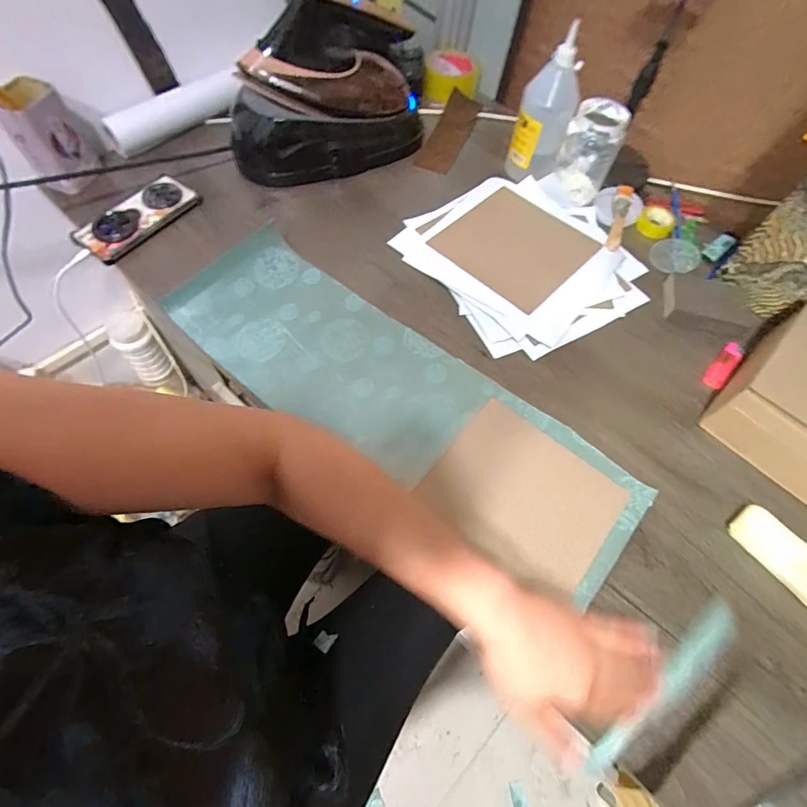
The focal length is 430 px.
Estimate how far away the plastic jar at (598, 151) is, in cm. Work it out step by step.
Edges: (621, 104), (573, 205)
True size ~ 16.3 cm
Apparent size = sqrt((621 - 573)**2 + (205 - 104)**2) = 112 px
Depth = focal length * true size / apparent size = 430 * 16.3 / 112 = 62.6 cm
